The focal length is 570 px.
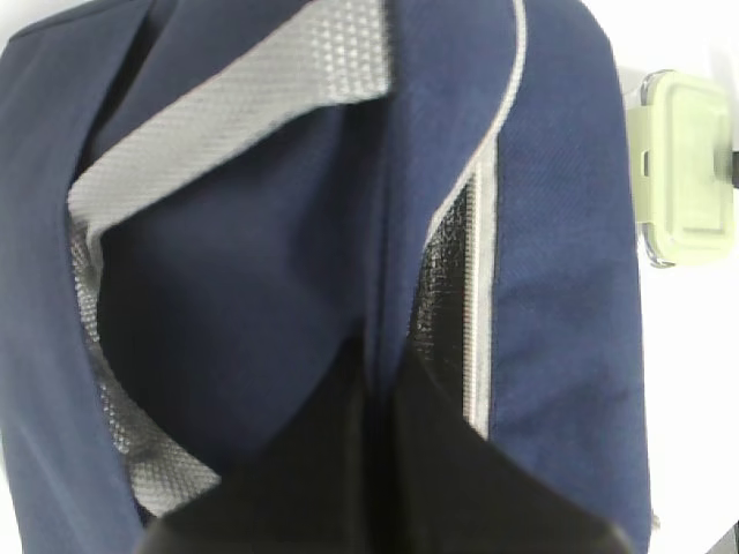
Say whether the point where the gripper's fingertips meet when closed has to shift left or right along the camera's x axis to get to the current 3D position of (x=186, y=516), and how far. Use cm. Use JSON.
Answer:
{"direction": "left", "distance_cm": 2.1}

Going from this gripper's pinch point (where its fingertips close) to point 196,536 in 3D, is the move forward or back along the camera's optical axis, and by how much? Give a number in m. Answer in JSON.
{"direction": "back", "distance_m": 0.068}

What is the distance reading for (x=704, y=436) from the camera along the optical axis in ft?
1.61

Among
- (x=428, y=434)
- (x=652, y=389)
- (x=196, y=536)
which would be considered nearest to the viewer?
(x=196, y=536)

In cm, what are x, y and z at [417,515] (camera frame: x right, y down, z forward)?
(0.5, 2.8, 6.1)

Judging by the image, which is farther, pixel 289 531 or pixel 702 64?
pixel 702 64

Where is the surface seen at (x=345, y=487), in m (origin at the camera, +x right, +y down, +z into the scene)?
(-0.003, 0.027, 0.066)

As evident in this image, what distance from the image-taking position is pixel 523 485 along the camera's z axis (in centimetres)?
6.9

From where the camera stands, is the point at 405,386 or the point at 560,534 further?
the point at 405,386

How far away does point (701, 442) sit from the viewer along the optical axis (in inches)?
19.26

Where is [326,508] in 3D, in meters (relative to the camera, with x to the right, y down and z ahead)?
(-0.005, 0.026, 0.060)

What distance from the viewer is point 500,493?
66mm

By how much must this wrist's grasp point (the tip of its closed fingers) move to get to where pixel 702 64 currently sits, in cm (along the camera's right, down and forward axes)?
(27.9, -19.6, 36.4)

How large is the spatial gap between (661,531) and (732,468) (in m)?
0.10

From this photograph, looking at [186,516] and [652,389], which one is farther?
[652,389]

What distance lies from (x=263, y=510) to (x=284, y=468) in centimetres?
1.1

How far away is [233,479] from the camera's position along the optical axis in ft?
0.22

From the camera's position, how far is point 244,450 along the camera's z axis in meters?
0.14

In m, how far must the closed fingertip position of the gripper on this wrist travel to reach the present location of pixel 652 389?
0.42

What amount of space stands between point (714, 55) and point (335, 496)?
55.9cm

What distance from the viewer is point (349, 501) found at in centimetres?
6.3

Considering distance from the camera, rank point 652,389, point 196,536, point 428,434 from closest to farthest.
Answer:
point 196,536 < point 428,434 < point 652,389

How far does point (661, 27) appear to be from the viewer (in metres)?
0.46

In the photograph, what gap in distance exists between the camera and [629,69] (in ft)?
1.47

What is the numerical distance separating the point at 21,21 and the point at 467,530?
0.30 meters

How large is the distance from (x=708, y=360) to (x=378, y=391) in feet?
1.60

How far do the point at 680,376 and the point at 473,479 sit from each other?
18.99 inches
